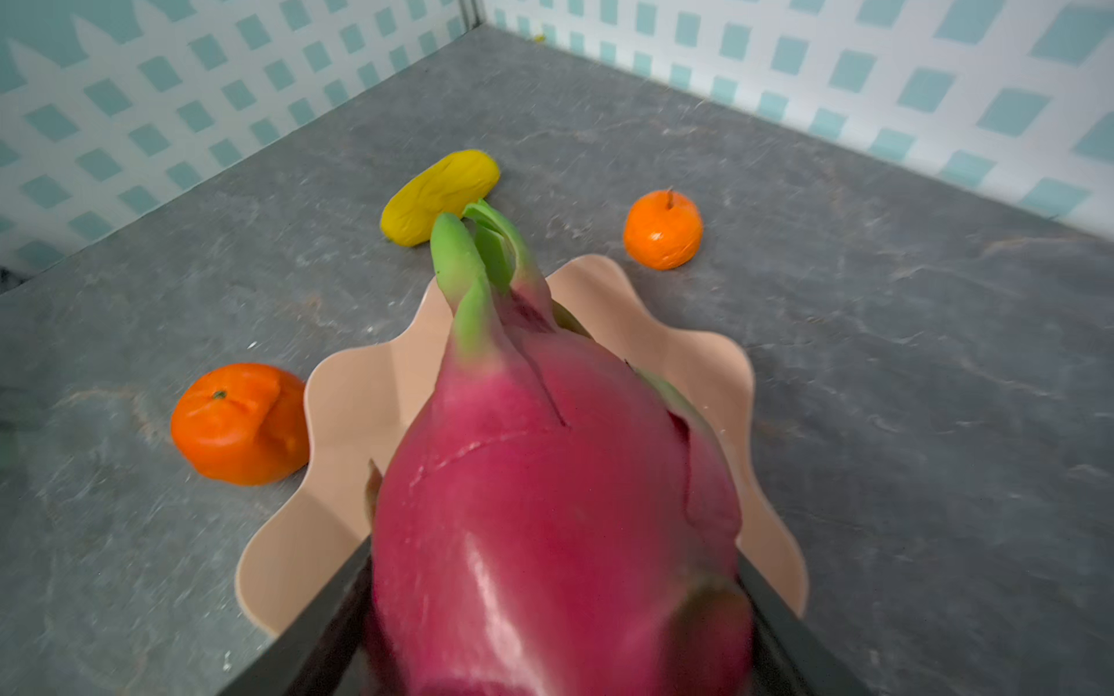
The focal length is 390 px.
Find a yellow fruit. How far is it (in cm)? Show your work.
Location: (462, 177)
Endpoints: (386, 236), (489, 156)
Span in the image = sqrt((489 - 386)^2 + (236 - 156)^2) = 130 px
Actual span ≈ 12.0 cm
Distance = focal length * actual span / span in the image = 390 * 12.0 / 130 = 36.0 cm
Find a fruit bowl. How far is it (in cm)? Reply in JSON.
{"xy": [369, 387], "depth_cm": 24.2}
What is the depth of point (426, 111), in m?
0.512
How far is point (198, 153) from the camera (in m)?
0.541
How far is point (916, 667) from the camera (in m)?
0.180
